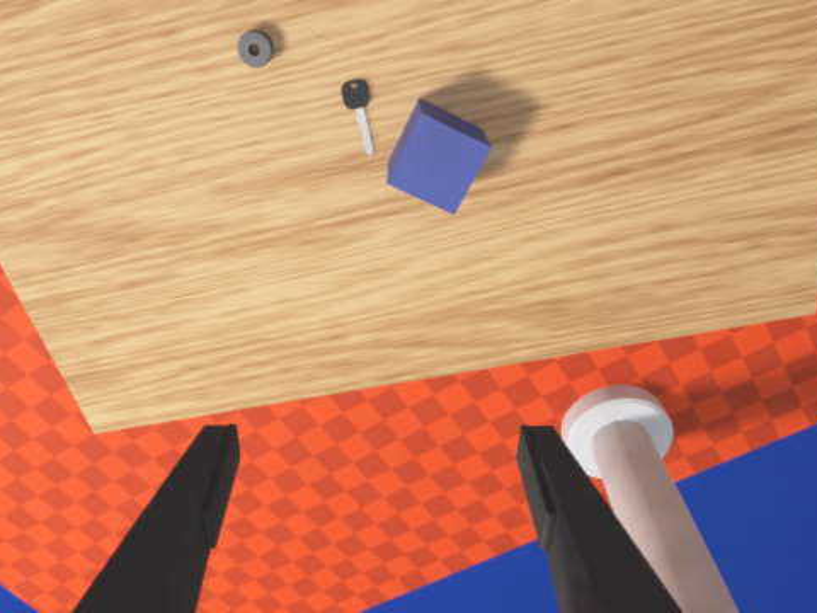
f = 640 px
- Could you tell me the side and height adjustment to line the gripper up with the gear at (247, 48)? Reply in plain English.
- Needs 0.085 m to the left and 0.058 m up to point at the gear at (247, 48).
- how far do I still have to push forward to be even with the gear at (247, 48)
Reply in plain English.
- Roughly 0.308 m.
- Is the arm lined up on the key at (358, 103), give or take 0.04 m?
- Yes
- Teleop here — fingers closer to the block at (438, 157) or pixel (700, 320)? Reply in plain English.
- The block at (438, 157) is the closer one.
- How much higher or lower than the tool line is pixel (181, 9), as seen by the wrist camera? Reply in plain English.
- Target offset 0.080 m up.
- What is the forward (approach-axis) distance from the jaw tips to the key at (358, 103)? Reply in plain English.
- Something like 0.315 m.
